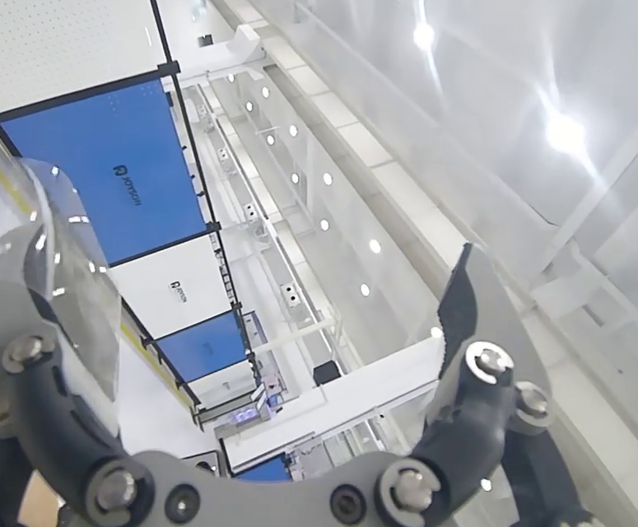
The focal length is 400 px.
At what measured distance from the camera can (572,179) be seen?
22.232 feet

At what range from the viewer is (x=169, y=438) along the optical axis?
418.2 cm

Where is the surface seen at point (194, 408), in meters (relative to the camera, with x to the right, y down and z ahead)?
(-1.940, 2.289, 6.161)

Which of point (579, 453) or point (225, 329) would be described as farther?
point (579, 453)

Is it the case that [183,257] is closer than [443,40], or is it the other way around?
[183,257]

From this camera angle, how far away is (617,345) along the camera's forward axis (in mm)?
7136

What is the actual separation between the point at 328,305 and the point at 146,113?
24.648 ft

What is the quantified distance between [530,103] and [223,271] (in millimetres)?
5968

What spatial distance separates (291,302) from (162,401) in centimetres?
477.9

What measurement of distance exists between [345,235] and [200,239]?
7072mm

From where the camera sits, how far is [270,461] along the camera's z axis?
7433 mm

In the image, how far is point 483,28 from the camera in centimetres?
669.4

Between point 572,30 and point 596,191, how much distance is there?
247.1 centimetres

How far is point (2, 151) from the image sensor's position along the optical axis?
2.077 meters

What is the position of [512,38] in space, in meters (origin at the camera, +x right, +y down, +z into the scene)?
(3.161, -3.669, 6.392)

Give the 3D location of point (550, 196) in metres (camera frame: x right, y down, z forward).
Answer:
(4.028, -1.184, 7.243)

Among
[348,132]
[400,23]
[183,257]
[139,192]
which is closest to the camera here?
[139,192]

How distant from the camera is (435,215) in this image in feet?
28.728

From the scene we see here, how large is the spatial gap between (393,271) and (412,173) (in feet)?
7.592

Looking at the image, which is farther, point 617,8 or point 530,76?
point 530,76

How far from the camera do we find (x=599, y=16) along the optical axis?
17.091ft

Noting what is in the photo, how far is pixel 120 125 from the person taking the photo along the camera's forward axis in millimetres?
2216

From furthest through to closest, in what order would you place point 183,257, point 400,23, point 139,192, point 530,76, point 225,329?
1. point 400,23
2. point 530,76
3. point 225,329
4. point 183,257
5. point 139,192
